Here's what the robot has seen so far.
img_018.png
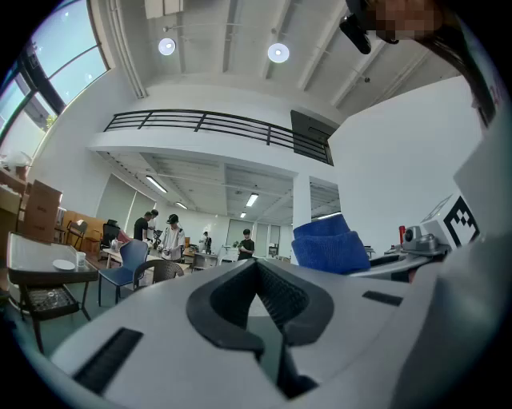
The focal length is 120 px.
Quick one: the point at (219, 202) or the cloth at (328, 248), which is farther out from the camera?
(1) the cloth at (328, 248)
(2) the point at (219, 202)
2
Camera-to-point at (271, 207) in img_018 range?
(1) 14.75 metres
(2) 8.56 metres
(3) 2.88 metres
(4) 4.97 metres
4
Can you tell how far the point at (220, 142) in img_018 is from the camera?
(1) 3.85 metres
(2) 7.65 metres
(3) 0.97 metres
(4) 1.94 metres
4
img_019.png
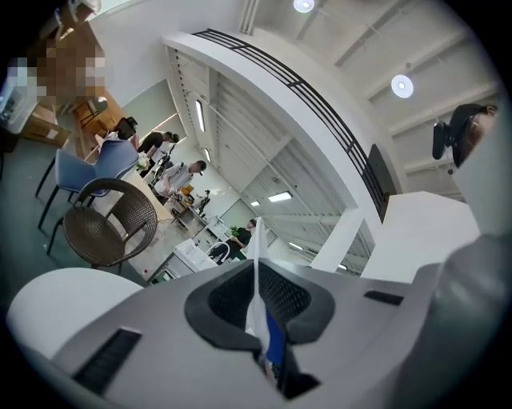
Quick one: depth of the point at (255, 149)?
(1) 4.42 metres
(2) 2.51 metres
2
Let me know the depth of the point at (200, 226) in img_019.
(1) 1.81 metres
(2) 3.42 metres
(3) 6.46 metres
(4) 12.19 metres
2
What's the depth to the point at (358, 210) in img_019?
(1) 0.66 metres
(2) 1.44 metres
2
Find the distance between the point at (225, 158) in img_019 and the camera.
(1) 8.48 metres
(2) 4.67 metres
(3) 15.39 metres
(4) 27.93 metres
2
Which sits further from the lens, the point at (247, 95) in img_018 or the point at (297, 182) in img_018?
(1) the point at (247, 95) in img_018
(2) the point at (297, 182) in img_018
1
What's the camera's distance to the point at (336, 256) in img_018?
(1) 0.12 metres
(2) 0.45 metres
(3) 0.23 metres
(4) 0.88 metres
1
